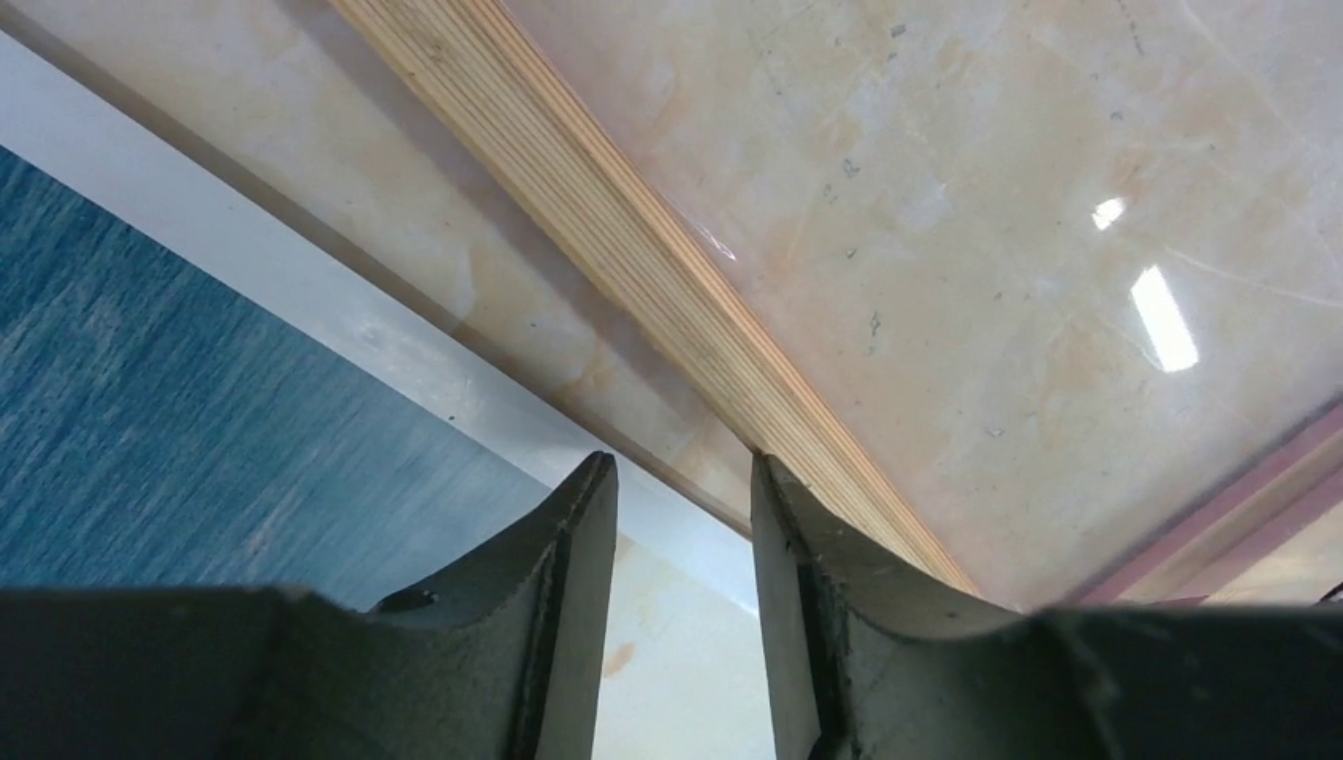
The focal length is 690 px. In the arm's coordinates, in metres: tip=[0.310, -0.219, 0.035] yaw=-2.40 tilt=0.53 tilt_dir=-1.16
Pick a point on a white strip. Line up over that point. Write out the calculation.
White strip: pixel (67, 133)
Spot straight below the gripper: (668, 430)
Gap right in the picture ≈ -0.106 m
Gap up in the picture ≈ 0.070 m
Picture right, in the arm's axes = (cos(yaw), sin(yaw)) = (cos(-2.40), sin(-2.40)) = (-0.737, -0.675)
Picture up, in the arm's axes = (-sin(yaw), cos(yaw)) = (0.675, -0.737)
Move = gap right * picture right + gap up * picture up = -0.106 * (-0.737, -0.675) + 0.070 * (0.675, -0.737) = (0.125, 0.020) m
Target = tip + move = (0.310, -0.219) + (0.125, 0.020) = (0.435, -0.199) m
Distance to move = sqrt(0.125^2 + 0.020^2) = 0.127 m
Lined up to begin with (within 0.02 m)? 0.127 >= 0.02, so no
